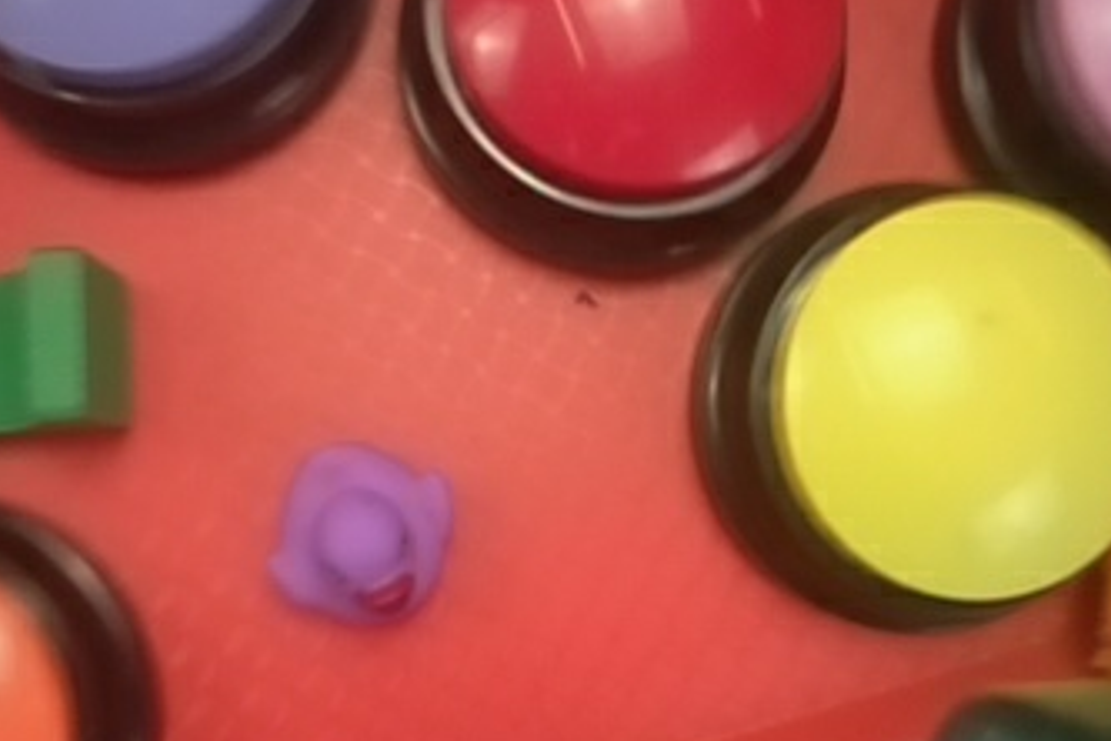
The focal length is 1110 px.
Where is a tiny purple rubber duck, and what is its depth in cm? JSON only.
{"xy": [365, 539], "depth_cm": 19.4}
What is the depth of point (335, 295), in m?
0.217
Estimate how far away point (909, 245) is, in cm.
18.8
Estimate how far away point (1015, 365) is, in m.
0.186
